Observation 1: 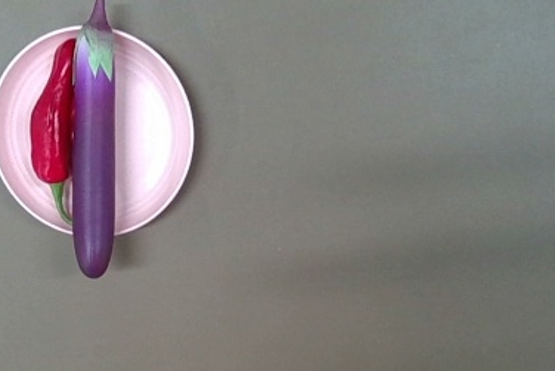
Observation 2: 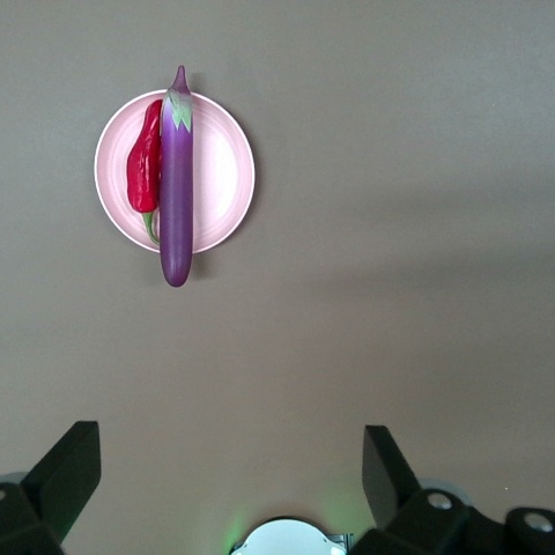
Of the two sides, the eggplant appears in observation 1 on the left.
